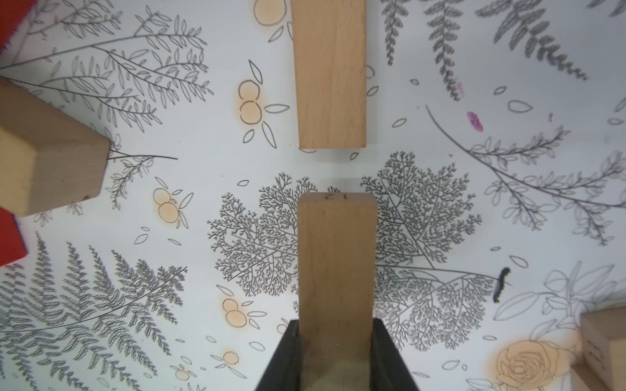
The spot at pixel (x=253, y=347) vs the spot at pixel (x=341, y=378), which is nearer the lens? the spot at pixel (x=341, y=378)
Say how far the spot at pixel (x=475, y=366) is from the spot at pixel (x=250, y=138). 145 millimeters
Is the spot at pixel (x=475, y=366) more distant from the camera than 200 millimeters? no
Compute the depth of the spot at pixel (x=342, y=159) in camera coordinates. 105 millimeters
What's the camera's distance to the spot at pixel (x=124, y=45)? 111 millimeters
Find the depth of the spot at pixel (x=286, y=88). 102 millimeters
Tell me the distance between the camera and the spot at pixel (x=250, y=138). 110 millimeters
